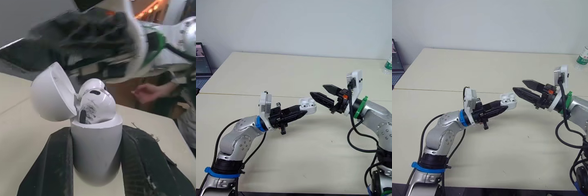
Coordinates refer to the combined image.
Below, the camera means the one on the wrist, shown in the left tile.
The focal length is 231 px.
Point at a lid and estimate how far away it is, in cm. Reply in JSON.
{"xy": [51, 92], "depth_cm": 8.5}
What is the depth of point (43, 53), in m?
0.156
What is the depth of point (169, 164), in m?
0.069
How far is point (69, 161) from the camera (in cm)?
7.2
